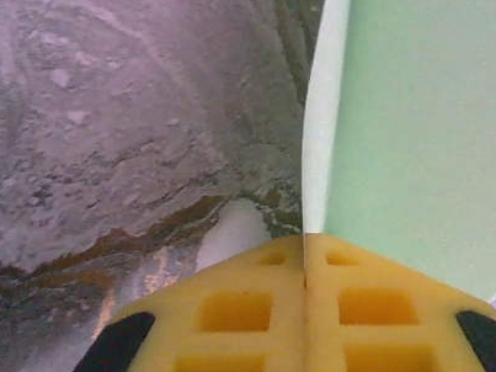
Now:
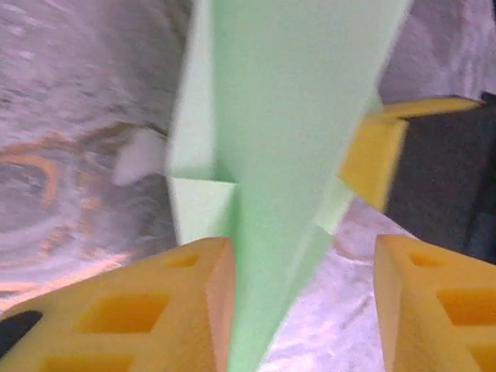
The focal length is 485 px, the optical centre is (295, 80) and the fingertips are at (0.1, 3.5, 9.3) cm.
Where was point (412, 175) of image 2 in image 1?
out of view
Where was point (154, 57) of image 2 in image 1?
[258, 96]
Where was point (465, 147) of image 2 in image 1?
out of view
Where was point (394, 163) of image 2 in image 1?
out of view
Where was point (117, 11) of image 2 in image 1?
[214, 32]
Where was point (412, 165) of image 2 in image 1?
out of view
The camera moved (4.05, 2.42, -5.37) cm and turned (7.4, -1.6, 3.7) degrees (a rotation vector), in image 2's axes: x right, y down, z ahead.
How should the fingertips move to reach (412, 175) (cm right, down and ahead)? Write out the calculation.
Match in image 1: out of view, so can't triangulate
Depth by eye ~ 17.2 cm
Right of the camera = (x - centre x) * depth / focal length = (412 - 295) * 17.2 / 485 = 4.1 cm
Down from the camera = (y - centre y) * depth / focal length = (175 - 80) * 17.2 / 485 = 3.4 cm
Offset = (right, down, depth) - fingertips = (4.1, 3.4, 17.2) - (0.1, 3.5, 9.3) = (4.0, -0.1, 7.9) cm
Between the fingers? no
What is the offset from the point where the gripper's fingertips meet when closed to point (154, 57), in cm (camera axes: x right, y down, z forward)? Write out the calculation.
Match in image 1: (258, 96)
Lens distortion: small
Without the rotation = (258, 96) rotated by (-7.4, 1.6, -3.7) degrees = (274, 161)
Parallax in x = 274 - 154 = 120 px
Pixels from centre = 274 - 295 = -21 px
Depth = (focal length * move right - pixels from centre * move ahead) / parallax = (485 * 4.05 - (-21) * (-5.37)) / 120 = (1964.25 - 112.77) / 120 = 1851.48 / 120 = 15.4 cm
Right of the camera = (x - centre x) * depth / focal length = (154 - 295) * 15.4 / 485 = -4.5 cm
Down from the camera = (y - centre y) * depth / focal length = (57 - 80) * 15.4 / 485 = -0.7 cm
Offset = (right, down, depth) - fingertips = (-4.5, -0.7, 15.4) - (0.1, 3.5, 9.3) = (-4.6, -4.2, 6.1) cm
Between the fingers? no
